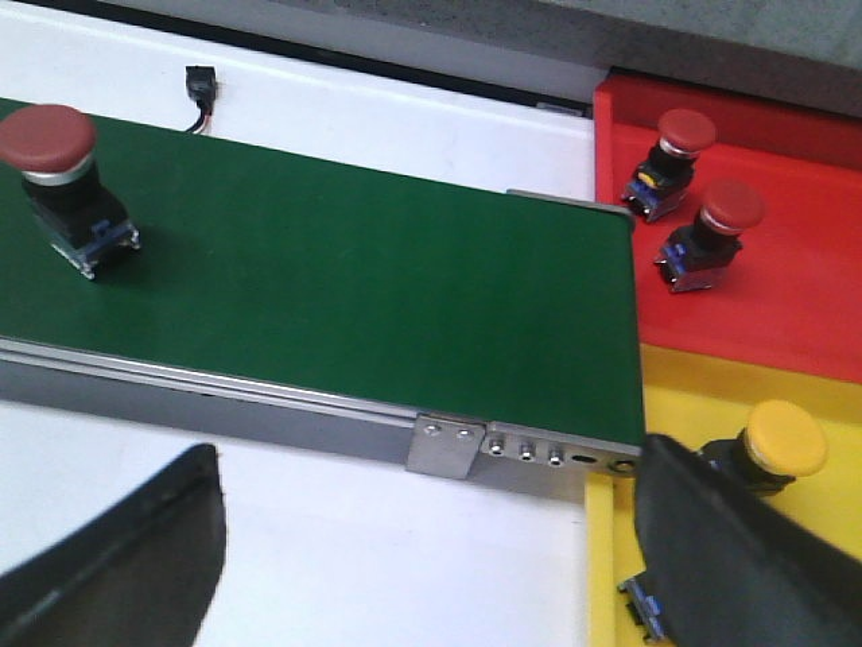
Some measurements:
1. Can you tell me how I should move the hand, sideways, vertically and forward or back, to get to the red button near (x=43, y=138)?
Left 16.3 centimeters, up 3.9 centimeters and forward 18.5 centimeters
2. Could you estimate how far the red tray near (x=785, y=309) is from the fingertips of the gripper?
41.4 centimeters
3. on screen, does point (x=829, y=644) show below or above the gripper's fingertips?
Below
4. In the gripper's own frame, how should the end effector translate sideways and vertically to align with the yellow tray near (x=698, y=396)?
Right 16.1 centimeters and down 12.3 centimeters
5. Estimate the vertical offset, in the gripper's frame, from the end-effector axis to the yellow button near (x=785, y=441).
Down 9.7 centimeters
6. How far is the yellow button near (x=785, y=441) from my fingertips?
25.8 centimeters
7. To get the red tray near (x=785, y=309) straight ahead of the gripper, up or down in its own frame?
Down
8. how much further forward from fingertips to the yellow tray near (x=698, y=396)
26.5 centimeters
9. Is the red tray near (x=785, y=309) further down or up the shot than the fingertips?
Up
